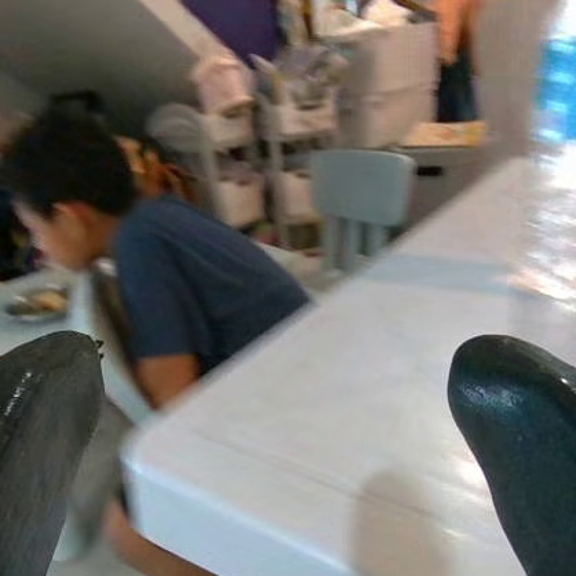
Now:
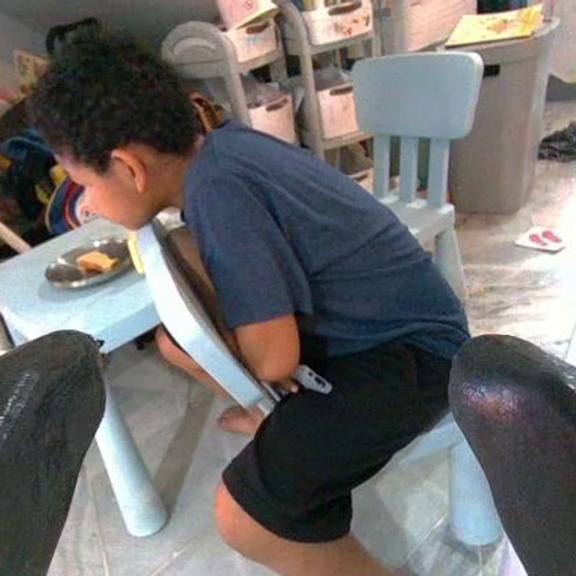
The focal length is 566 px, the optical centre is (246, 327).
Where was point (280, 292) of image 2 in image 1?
[180, 334]
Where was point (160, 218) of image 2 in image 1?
[97, 265]
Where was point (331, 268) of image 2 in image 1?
[230, 319]
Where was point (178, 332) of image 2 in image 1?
hidden
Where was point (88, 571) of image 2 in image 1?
out of view
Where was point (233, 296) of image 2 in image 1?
[140, 334]
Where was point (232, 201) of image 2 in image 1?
[147, 256]
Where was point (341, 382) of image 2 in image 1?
hidden
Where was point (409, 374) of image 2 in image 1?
hidden
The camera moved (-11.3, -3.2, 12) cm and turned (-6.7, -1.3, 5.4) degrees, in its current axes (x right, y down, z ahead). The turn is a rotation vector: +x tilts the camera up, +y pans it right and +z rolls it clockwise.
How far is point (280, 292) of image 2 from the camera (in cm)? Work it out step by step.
Match in image 1: (180, 334)
Lens distortion: small
Without the rotation = (180, 334) rotated by (6.7, 1.3, -5.4) degrees = (191, 273)
Shift in x = 191 - 280 = -89 px
Pixels from centre = 191 - 246 = -55 px
Depth = (focal length × move right - pixels from centre × move ahead) / shift = (566 × (-11.3) - (-55) × 12) / (-89) = (-6395.8 - (-660)) / (-89) = -5735.8 / (-89) = 64.4 cm
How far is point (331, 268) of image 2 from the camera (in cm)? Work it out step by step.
Match in image 1: (230, 319)
Lens distortion: small
Without the rotation = (230, 319) rotated by (6.7, 1.3, -5.4) degrees = (239, 253)
Shift in x = 239 - 331 = -92 px
Pixels from centre = 239 - 246 = -7 px
Depth = (focal length × move right - pixels from centre × move ahead) / shift = (566 × (-11.3) - (-7) × 12) / (-92) = (-6395.8 - (-84)) / (-92) = -6311.8 / (-92) = 68.6 cm
